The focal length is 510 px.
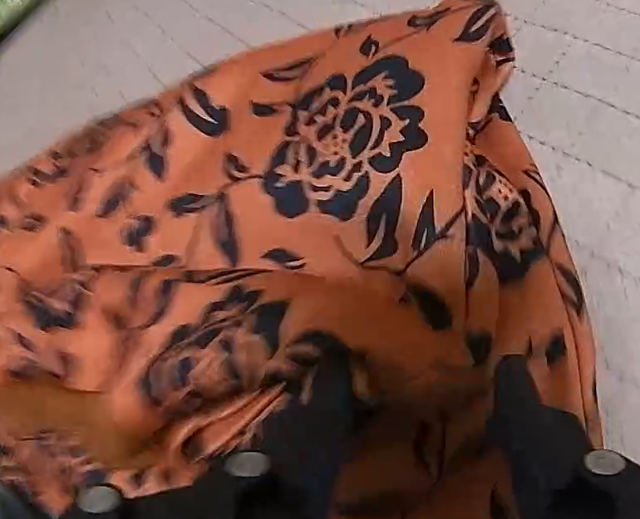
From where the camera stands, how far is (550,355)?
0.13 meters

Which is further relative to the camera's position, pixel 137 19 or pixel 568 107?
pixel 137 19

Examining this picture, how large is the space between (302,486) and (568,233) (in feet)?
0.46

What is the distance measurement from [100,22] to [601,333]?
0.60m

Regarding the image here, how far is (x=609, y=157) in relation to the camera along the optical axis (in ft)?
0.56

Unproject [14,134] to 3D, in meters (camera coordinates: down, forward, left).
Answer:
(-0.132, 0.495, 0.355)

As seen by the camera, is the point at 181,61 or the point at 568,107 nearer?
the point at 568,107

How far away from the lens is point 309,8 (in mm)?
318

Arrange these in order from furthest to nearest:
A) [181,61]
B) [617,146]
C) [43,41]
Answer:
[43,41], [181,61], [617,146]

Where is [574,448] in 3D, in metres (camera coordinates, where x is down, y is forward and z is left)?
(0.034, 0.077, -0.043)

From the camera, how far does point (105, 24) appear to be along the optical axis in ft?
1.67

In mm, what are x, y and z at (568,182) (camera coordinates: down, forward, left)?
(-29, 175, -94)

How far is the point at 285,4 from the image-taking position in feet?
1.11

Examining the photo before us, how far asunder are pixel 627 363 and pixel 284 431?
0.12m

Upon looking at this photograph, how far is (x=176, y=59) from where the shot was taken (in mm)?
378

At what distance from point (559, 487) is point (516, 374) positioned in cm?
3.3

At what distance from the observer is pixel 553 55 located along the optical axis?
0.20 m

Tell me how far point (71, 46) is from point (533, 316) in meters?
0.60

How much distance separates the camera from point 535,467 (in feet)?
0.24

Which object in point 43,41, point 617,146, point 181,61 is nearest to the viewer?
point 617,146

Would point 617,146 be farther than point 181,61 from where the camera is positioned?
No

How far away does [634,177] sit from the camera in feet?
0.53

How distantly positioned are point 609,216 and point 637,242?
0.049 feet
